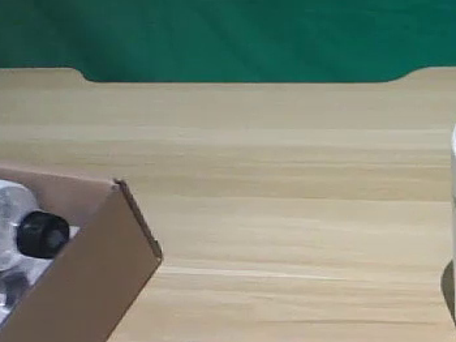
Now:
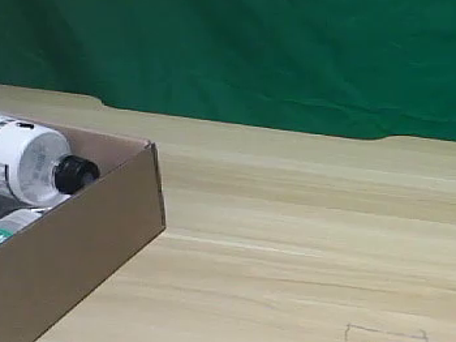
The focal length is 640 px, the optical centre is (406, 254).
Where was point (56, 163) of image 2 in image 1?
[17, 225]
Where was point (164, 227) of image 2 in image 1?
[161, 260]
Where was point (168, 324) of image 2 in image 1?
out of view
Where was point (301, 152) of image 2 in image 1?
[311, 114]
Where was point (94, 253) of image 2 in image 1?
[77, 332]
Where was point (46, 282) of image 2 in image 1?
out of view
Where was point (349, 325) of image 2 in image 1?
out of view
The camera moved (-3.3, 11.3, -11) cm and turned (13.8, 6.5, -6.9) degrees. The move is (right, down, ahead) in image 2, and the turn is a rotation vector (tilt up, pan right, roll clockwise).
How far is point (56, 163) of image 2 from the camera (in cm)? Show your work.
Same point in image 1: (17, 225)
Lens distortion: small
Without the rotation = (17, 225) rotated by (-13.8, -6.5, 6.9) degrees = (-97, 328)
Shift in y = 328 − 163 = 165 px
Pixels from centre = 328 − 254 = 74 px
Depth = (focal length × move down − pixels from centre × move ahead) / shift = (640 × 11.3 − 74 × (-11)) / 165 = (7232 − (-814)) / 165 = 8046 / 165 = 48.8 cm
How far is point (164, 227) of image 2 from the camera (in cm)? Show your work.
Same point in image 1: (161, 260)
Lens distortion: small
Without the rotation = (161, 260) rotated by (-13.8, -6.5, 6.9) degrees = (57, 385)
Shift in y = 385 − 227 = 158 px
Pixels from centre = 385 − 254 = 131 px
Depth = (focal length × move down − pixels from centre × move ahead) / shift = (640 × 11.3 − 131 × (-11)) / 158 = (7232 − (-1441)) / 158 = 8673 / 158 = 54.9 cm
